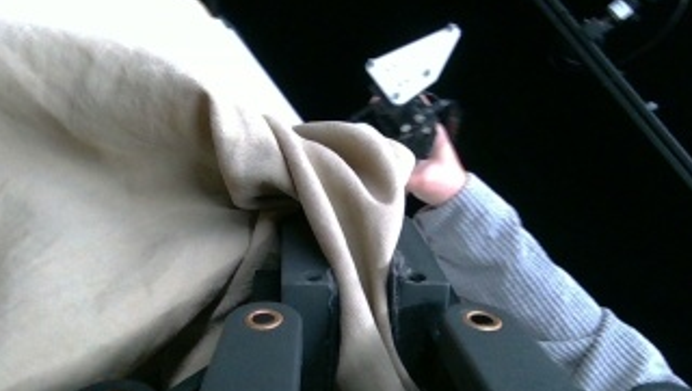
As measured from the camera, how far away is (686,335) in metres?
1.321

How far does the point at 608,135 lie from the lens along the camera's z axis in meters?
1.267

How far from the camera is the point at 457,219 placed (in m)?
0.501

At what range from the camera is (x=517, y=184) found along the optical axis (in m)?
1.386

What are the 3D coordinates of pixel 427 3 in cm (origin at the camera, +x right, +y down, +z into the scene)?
(21.8, -52.6, 133.3)

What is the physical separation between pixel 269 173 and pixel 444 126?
15.46 inches

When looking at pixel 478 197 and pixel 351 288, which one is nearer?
pixel 351 288

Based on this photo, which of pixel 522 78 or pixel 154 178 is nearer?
pixel 154 178

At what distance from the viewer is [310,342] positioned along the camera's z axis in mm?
80

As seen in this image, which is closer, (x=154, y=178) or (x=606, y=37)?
(x=154, y=178)

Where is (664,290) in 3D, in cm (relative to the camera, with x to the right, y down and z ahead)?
(84.2, 25.5, 130.8)

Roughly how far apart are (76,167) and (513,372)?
10.5 centimetres

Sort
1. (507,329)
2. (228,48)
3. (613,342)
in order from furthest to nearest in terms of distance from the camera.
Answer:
(228,48) > (613,342) > (507,329)

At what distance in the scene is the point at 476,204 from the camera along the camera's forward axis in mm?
501

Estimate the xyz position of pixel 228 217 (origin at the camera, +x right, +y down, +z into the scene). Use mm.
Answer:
(-29, 5, 113)

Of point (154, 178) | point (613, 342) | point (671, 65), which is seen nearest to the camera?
point (154, 178)

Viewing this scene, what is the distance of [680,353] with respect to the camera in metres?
1.342

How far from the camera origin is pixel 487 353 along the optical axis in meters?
0.065

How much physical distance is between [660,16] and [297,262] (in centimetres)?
140.6

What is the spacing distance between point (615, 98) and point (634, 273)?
1.560ft

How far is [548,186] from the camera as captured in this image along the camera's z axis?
1.359 meters

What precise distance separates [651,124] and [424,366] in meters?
1.359

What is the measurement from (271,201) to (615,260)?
1449 mm
